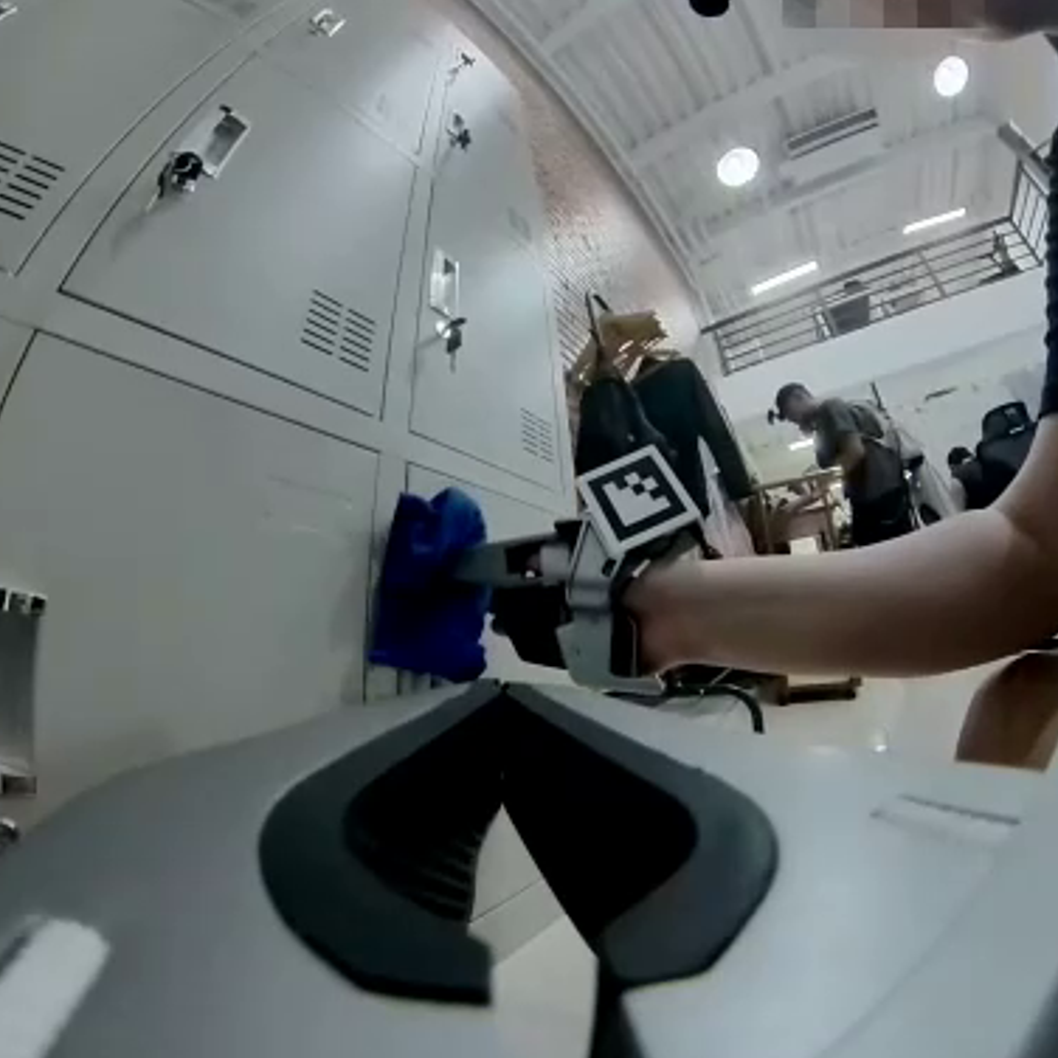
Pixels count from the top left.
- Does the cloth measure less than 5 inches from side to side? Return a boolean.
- true
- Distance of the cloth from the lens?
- 12.3 inches
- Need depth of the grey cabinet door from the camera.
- 8.0 inches
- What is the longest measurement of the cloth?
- 5.6 inches
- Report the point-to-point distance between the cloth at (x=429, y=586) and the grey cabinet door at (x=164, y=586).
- 7.0 inches
